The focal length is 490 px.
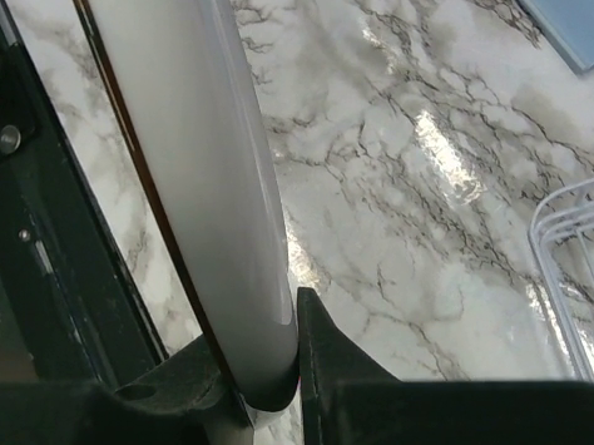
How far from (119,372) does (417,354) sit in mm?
265

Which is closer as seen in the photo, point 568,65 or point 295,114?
point 568,65

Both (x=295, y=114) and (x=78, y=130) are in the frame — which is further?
(x=78, y=130)

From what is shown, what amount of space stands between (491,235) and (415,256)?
0.182ft

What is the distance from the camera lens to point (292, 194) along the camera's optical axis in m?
0.401

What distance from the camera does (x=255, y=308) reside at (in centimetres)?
7.7

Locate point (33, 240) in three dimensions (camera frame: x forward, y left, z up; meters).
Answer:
(0.485, 0.262, -0.018)

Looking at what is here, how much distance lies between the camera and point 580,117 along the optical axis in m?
0.335

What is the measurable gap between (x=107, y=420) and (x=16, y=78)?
1.860ft

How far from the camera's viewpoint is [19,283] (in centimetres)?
48.6

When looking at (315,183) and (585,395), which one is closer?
(585,395)

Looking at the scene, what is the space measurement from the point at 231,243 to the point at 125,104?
0.023 meters

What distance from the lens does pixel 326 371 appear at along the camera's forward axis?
0.083 m

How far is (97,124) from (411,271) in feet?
1.073

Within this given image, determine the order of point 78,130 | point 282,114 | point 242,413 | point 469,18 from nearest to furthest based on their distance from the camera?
point 242,413 < point 469,18 < point 282,114 < point 78,130

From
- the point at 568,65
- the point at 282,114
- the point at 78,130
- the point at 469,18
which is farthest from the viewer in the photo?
the point at 78,130

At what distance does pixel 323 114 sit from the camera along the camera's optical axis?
1.308 ft

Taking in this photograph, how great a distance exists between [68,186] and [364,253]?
0.299 meters

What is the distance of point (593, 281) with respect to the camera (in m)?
0.323

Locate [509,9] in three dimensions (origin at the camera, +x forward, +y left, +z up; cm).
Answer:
(35.8, -15.5, 15.5)

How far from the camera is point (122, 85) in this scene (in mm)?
60

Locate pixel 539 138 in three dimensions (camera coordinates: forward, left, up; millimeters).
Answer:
(343, -170, 59)

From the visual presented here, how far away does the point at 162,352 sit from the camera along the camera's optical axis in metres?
0.428
